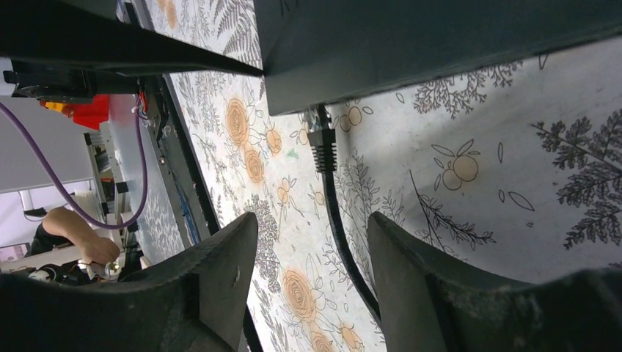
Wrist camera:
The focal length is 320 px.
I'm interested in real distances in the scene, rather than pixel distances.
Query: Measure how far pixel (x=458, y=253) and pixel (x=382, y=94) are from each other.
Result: 7.6 centimetres
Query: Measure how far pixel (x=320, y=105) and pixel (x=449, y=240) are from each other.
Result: 8.1 centimetres
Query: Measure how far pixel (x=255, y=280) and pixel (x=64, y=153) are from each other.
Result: 222.6 centimetres
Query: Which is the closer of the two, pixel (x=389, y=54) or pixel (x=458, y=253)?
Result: pixel (x=389, y=54)
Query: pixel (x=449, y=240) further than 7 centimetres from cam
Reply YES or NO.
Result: YES
